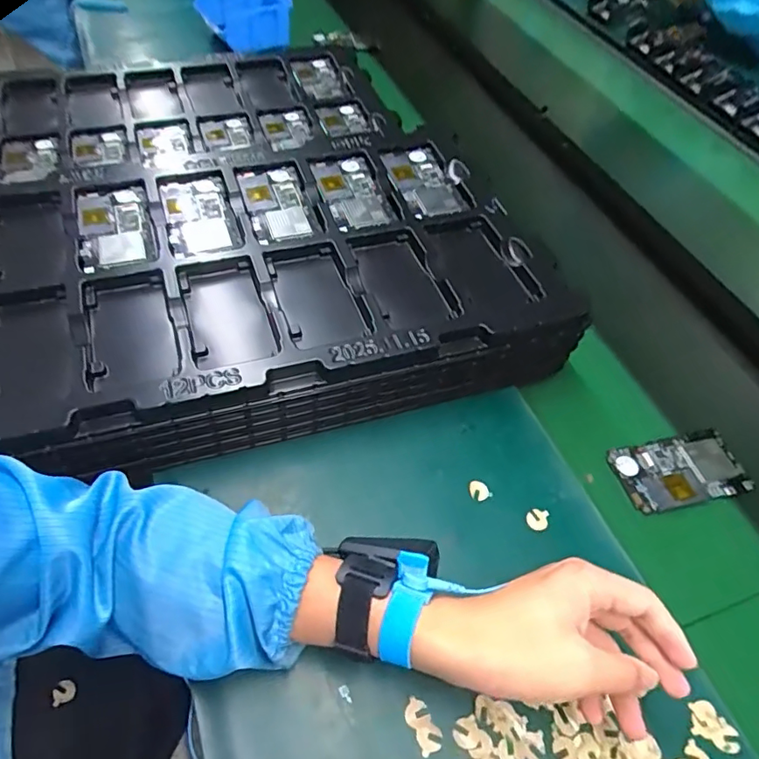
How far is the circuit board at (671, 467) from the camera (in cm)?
49.0
